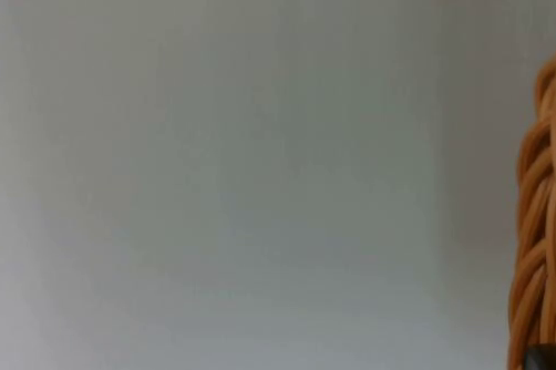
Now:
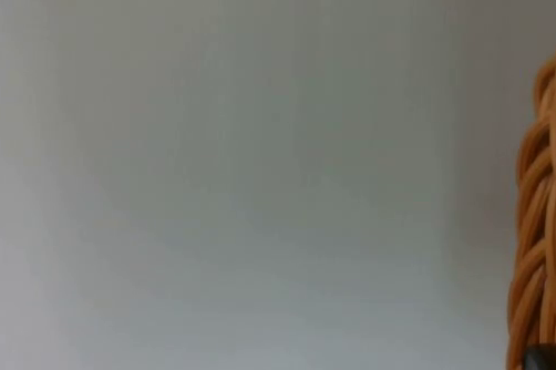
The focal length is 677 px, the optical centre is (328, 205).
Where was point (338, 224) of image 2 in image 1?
[289, 238]
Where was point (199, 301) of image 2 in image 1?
[150, 325]
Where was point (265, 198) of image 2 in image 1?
[212, 217]
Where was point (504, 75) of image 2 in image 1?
[450, 78]
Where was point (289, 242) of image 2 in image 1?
[240, 259]
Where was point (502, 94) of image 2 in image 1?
[449, 97]
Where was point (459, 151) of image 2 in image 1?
[408, 156]
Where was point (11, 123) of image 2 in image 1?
out of view
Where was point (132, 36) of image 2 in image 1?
[61, 61]
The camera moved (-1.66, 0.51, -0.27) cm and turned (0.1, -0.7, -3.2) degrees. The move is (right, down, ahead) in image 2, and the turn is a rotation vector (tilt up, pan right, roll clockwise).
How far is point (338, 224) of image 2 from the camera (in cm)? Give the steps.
In image 1: (289, 238)
Lens distortion: small
Corrected for the turn = (289, 238) rotated by (-0.1, 0.7, 3.2) degrees = (295, 237)
Parallax in x = 295 − 338 = -43 px
Pixels from centre = 295 − 328 = -33 px
Depth = (focal length × move right − pixels from centre × move ahead) / parallax = (677 × (-1.66) − (-33) × (-0.27)) / (-43) = (-1123.82 − 8.91) / (-43) = -1132.73 / (-43) = 26.3 cm
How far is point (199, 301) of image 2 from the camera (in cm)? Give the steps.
In image 1: (150, 325)
Lens distortion: small
Corrected for the turn = (150, 325) rotated by (-0.1, 0.7, 3.2) degrees = (152, 316)
Parallax in x = 152 − 199 = -47 px
Pixels from centre = 152 − 328 = -176 px
Depth = (focal length × move right − pixels from centre × move ahead) / parallax = (677 × (-1.66) − (-176) × (-0.27)) / (-47) = (-1123.82 − 47.52) / (-47) = -1171.34 / (-47) = 24.9 cm
